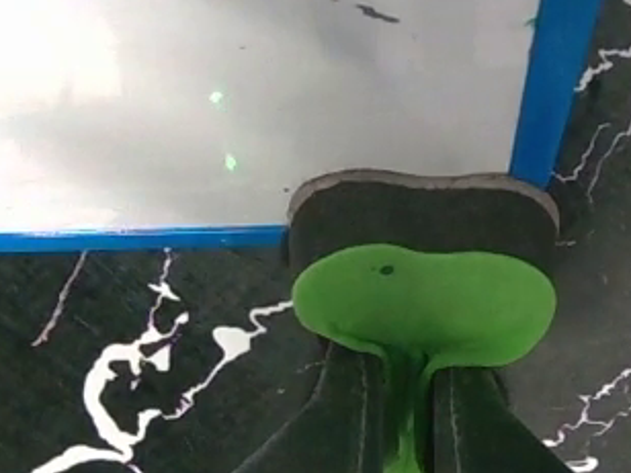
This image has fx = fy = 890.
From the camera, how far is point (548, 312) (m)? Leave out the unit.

0.115

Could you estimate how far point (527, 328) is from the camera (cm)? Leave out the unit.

11.7

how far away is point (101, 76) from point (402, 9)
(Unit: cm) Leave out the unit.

3.8

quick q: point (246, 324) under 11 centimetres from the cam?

No.

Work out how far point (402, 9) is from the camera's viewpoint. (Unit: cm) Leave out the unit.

9.6

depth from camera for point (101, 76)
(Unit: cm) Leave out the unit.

11.0

